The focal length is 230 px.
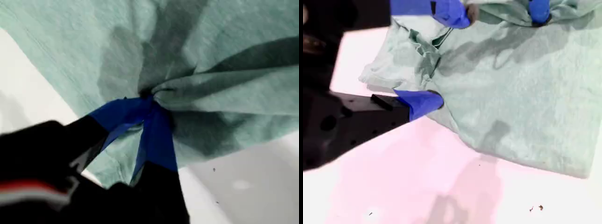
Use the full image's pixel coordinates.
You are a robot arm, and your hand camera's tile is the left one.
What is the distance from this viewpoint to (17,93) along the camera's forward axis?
0.785 feet

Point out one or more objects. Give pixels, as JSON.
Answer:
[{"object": "cloth", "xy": [224, 42]}]

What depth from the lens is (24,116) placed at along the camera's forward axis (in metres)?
0.253
